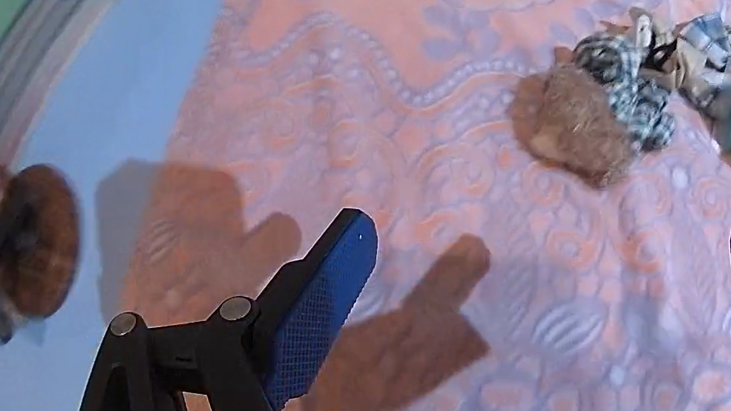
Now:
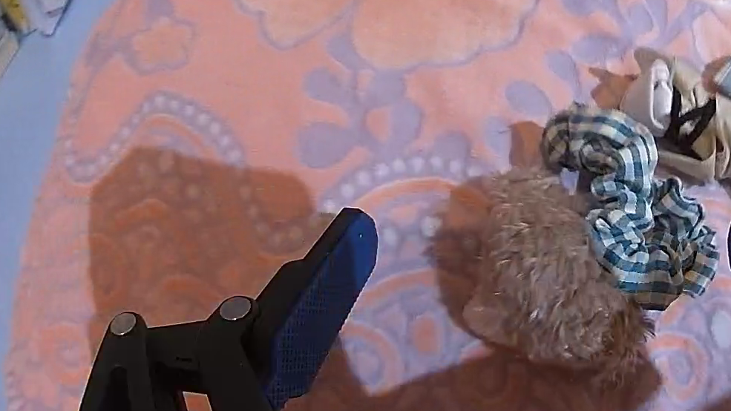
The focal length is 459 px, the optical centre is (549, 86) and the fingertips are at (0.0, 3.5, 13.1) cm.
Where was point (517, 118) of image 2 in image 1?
[557, 44]
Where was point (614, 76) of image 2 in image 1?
[615, 25]
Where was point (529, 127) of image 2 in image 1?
[564, 50]
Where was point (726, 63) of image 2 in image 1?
[688, 24]
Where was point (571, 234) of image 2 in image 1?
[594, 91]
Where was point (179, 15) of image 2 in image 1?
out of view
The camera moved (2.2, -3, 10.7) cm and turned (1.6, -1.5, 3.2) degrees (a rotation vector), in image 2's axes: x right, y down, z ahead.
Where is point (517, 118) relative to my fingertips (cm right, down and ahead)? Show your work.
Match in image 1: (557, 44)
Lens distortion: small
Corrected for the turn = (557, 44) rotated by (-1.6, 1.5, -3.2) degrees = (567, 56)
Parallax in y = 56 - 118 = -62 px
Pixels from centre = 56 - 86 = -30 px
Depth = (focal length × move down - pixels from centre × move ahead) / parallax = (459 × (-3) - (-30) × 10.7) / (-62) = (-1377 - (-321)) / (-62) = -1056 / (-62) = 17.0 cm
Right of the camera = (x - centre x) × depth / focal length = (517 - 549) × 17.0 / 459 = -1.2 cm
Down from the camera = (y - centre y) × depth / focal length = (118 - 86) × 17.0 / 459 = 1.2 cm
Offset = (right, down, depth) - fingertips = (-1.2, 1.2, 17.0) - (0.0, 3.5, 13.1) = (-1.2, -2.3, 3.9) cm
Would closing now pinch that exact spot? no
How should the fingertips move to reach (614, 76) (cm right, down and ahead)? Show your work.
Match in image 1: (615, 25)
Lens distortion: small
Corrected for the turn = (615, 25) rotated by (-1.6, 1.5, -3.2) degrees = (624, 34)
Parallax in y = 34 - 76 = -42 px
Pixels from centre = 34 - 86 = -52 px
Depth = (focal length × move down - pixels from centre × move ahead) / parallax = (459 × (-3) - (-52) × 10.7) / (-42) = (-1377 - (-556.4)) / (-42) = -820.6 / (-42) = 19.5 cm
Right of the camera = (x - centre x) × depth / focal length = (614 - 549) × 19.5 / 459 = 2.8 cm
Down from the camera = (y - centre y) × depth / focal length = (76 - 86) × 19.5 / 459 = -0.4 cm
Offset = (right, down, depth) - fingertips = (2.8, -0.4, 19.5) - (0.0, 3.5, 13.1) = (2.8, -3.9, 6.4) cm
Would closing now pinch that exact spot? no
